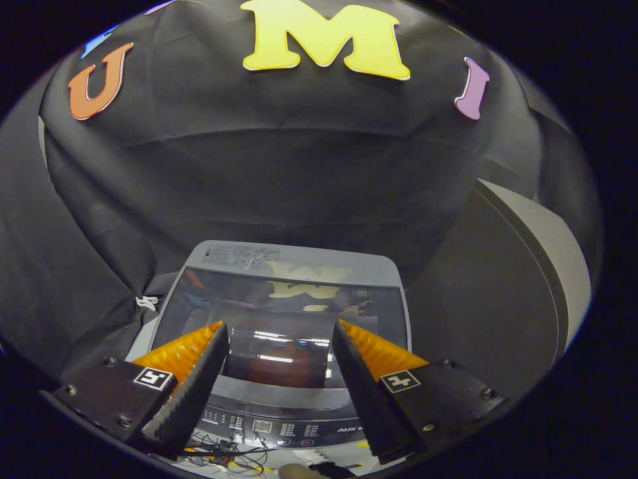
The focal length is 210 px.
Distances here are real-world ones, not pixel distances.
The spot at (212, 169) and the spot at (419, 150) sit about 22in from each other.
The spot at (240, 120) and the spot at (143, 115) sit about 11in from each other.
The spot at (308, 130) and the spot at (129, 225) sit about 28in from each other.
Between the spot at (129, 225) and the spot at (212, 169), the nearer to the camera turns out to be the spot at (212, 169).
